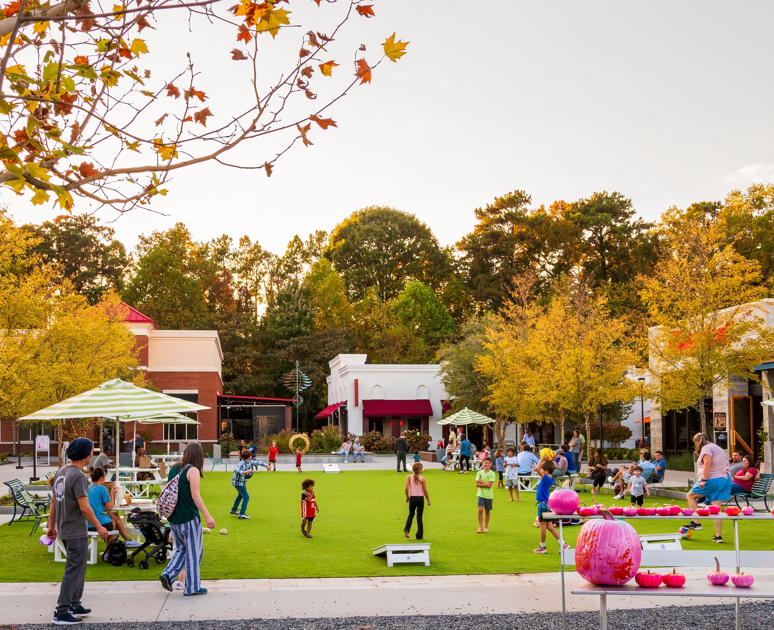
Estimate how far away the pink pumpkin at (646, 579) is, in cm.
629.3
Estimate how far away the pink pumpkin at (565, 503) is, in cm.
789.5
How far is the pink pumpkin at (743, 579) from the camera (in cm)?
643.8
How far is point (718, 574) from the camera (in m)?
6.54
